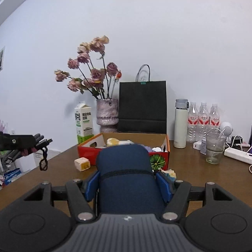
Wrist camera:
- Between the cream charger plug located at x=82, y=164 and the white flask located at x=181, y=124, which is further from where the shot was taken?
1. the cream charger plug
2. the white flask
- 2. the white flask
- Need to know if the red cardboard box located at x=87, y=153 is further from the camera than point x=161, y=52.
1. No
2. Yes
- 1. No
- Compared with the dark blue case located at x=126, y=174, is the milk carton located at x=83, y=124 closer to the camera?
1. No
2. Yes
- 1. No
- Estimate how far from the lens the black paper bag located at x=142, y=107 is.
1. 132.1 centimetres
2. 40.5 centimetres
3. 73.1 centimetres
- 3. 73.1 centimetres
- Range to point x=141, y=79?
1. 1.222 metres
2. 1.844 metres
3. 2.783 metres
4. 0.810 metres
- 4. 0.810 metres
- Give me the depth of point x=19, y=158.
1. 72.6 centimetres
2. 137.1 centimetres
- 2. 137.1 centimetres
